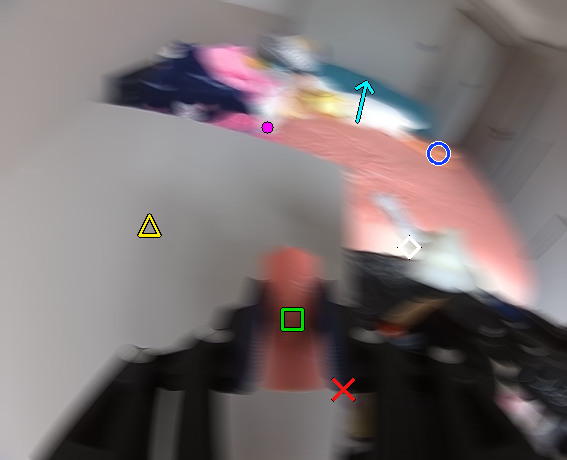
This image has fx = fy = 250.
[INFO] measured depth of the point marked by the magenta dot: 731 mm
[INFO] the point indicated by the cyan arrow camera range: 1525 mm
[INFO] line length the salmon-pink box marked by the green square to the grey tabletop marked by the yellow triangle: 177 mm
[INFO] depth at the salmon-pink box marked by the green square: 98 mm
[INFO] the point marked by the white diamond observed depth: 832 mm
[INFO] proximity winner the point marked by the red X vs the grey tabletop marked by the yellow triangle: the point marked by the red X
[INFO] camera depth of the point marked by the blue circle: 1373 mm
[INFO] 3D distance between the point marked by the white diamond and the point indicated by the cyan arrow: 1329 mm
